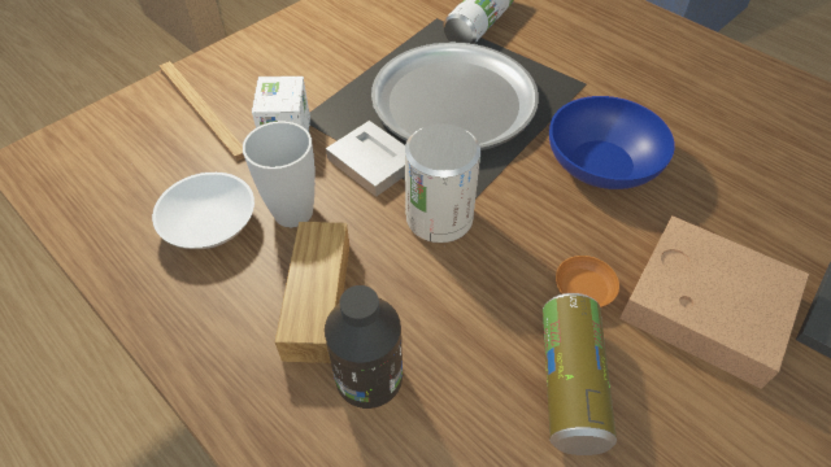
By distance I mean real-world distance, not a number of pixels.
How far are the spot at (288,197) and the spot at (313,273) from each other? 8.7 cm
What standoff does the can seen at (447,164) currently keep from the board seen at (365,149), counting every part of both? 3.7 cm
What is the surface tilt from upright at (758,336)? 90 deg
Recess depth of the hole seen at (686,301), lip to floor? 0.5 cm
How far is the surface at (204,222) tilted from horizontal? 0 deg
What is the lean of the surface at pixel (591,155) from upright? 90 deg
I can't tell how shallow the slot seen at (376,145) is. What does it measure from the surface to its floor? 0.9 cm
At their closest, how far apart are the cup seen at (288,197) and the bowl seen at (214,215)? 1.0 cm
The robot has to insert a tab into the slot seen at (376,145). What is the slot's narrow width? 1.5 cm
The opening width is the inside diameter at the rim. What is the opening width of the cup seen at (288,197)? 6.4 cm
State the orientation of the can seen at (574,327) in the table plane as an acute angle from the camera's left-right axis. 85 deg
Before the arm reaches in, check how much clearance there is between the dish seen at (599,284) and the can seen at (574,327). 0.8 cm
